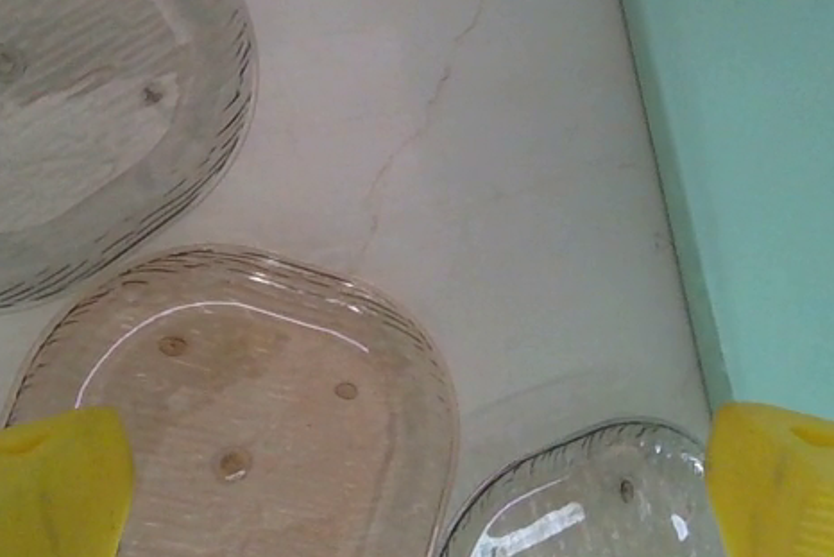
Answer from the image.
1. Distance from the end of the fingers to the pinkish plate seen at <237, 432>, please.
16.5 centimeters.
2. Tell me the along-axis distance from the gripper's tips to the grey plate seen at <11, 56>.
14.8 centimeters.
3. State the lateral offset of the grey plate seen at <11, 56> with respect to the gripper tips.
Left: 12.8 centimeters.
